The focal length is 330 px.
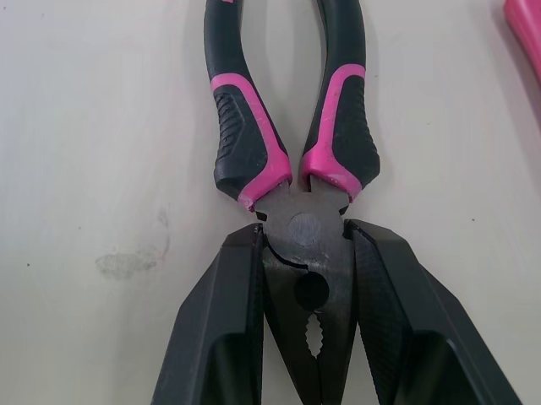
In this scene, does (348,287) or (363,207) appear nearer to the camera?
(348,287)

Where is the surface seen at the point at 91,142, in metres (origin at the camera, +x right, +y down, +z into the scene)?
(-0.062, -0.021, 0.115)

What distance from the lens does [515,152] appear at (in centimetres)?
11.6

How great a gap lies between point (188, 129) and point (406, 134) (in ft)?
0.247

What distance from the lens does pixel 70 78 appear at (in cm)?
12.3

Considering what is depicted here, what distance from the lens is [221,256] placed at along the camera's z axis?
0.075 m

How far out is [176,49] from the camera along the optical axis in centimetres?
12.6

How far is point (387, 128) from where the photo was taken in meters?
0.117

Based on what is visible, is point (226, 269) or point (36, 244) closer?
point (226, 269)

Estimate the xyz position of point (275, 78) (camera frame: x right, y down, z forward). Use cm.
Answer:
(0.1, -4.5, 12.1)

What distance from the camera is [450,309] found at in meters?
0.062

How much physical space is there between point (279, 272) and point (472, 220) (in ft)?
0.226

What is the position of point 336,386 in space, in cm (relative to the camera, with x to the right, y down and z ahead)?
(1.5, 4.3, 7.8)

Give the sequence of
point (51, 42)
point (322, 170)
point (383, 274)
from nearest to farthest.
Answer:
1. point (383, 274)
2. point (322, 170)
3. point (51, 42)

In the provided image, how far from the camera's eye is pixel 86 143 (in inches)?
4.52

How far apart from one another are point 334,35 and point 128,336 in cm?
11.3

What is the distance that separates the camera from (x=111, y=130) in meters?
0.116

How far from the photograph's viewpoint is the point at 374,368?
7.3cm

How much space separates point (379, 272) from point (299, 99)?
72 millimetres

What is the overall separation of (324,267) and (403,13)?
0.109m

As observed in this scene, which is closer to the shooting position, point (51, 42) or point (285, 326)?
point (285, 326)

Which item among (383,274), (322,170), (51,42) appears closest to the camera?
(383,274)

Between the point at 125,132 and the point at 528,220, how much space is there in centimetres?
13.9
